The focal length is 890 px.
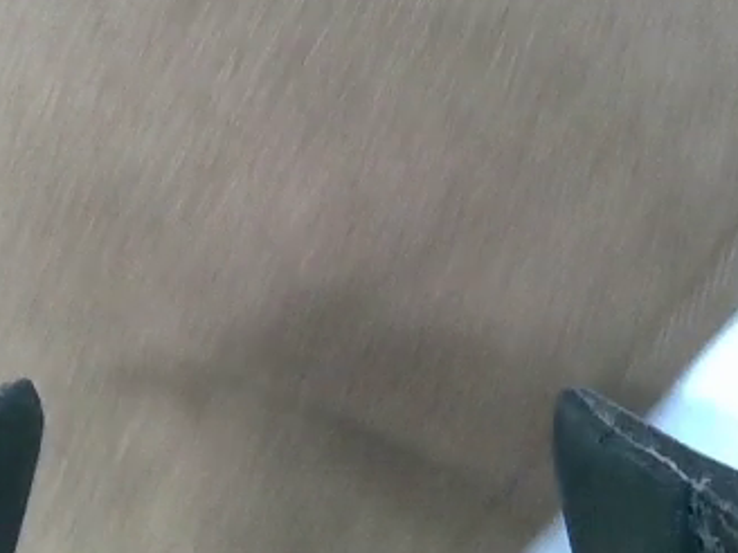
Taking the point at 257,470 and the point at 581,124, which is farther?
the point at 257,470

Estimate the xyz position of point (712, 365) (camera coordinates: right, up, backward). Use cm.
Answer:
(6.0, -1.6, -15.7)

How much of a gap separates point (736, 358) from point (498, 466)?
0.156ft

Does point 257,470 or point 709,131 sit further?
point 257,470

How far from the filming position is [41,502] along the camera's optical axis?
0.20 m

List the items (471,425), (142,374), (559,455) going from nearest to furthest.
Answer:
(559,455)
(471,425)
(142,374)

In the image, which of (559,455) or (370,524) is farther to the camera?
(370,524)

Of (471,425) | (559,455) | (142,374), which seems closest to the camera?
(559,455)

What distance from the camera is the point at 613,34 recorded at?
153mm

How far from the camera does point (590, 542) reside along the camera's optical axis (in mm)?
130

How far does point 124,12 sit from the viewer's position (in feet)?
0.59

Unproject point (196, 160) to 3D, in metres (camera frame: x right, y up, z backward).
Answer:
(-0.035, 0.024, -0.180)

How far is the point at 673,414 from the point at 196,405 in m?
0.10

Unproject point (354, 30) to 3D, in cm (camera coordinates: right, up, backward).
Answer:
(-0.3, 4.6, -16.6)

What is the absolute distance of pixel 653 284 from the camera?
0.16m

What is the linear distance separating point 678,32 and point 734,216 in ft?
0.11

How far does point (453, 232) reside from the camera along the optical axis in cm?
16.7

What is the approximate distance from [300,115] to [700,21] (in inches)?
2.87

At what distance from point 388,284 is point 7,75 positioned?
0.316ft

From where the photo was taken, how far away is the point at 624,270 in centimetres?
15.9

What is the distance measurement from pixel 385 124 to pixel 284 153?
2.1 cm

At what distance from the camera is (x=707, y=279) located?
0.508 feet

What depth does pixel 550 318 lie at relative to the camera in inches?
6.45
